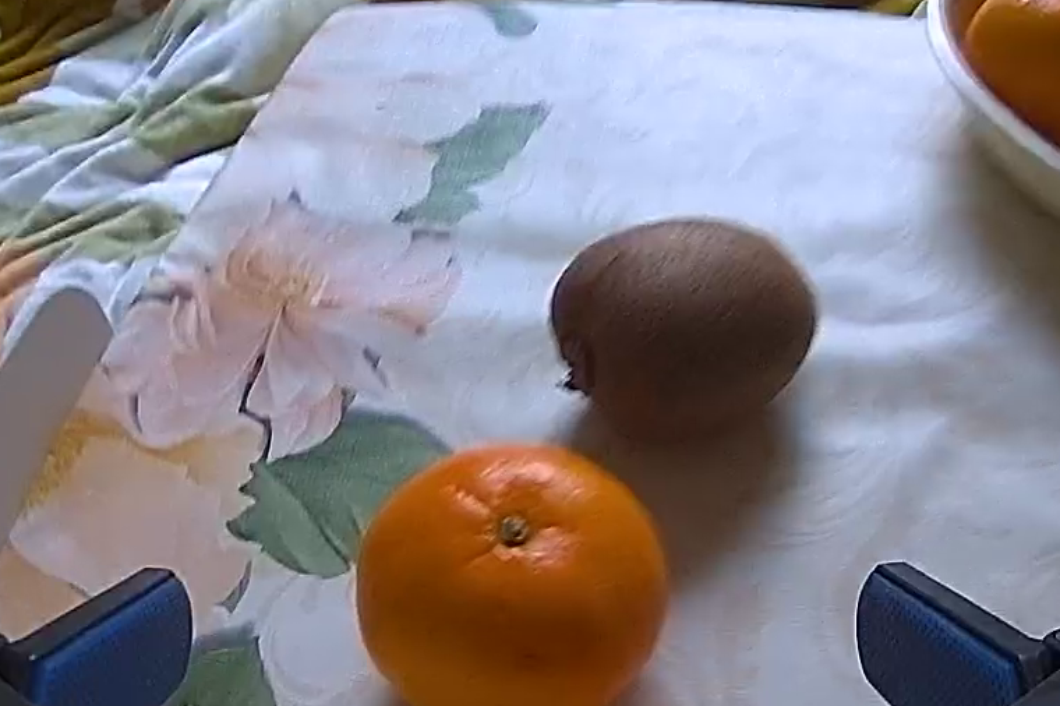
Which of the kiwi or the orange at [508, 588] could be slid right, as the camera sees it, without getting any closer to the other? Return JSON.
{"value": "the kiwi"}
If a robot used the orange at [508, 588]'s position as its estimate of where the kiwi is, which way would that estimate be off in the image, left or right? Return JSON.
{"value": "left"}
